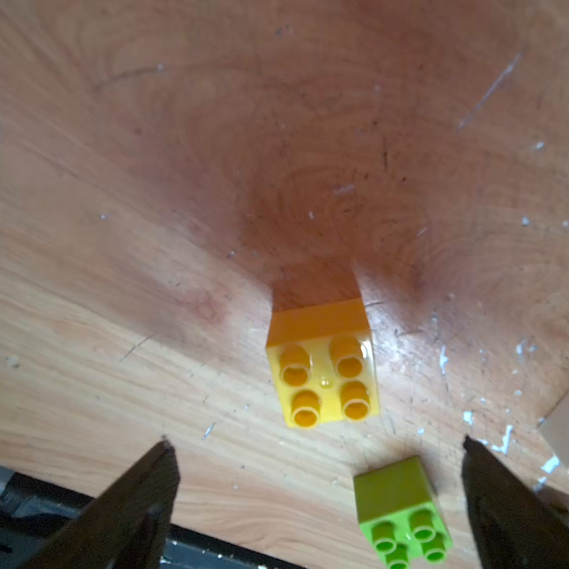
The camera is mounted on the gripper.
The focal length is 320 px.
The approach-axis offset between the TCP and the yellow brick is 14 millimeters.
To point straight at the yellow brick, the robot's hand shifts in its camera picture up.
